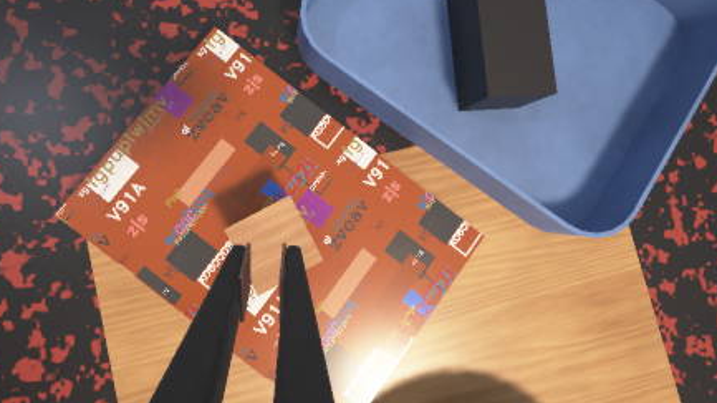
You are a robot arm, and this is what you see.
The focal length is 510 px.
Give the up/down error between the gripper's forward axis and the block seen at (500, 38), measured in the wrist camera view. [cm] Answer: Offset is 3.0 cm up.
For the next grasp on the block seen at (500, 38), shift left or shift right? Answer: I'd say right.
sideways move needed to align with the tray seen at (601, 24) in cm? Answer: Maybe 20.7 cm right.
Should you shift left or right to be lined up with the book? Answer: I'd say left.
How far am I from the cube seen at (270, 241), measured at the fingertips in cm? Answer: 12.9 cm in a straight line.
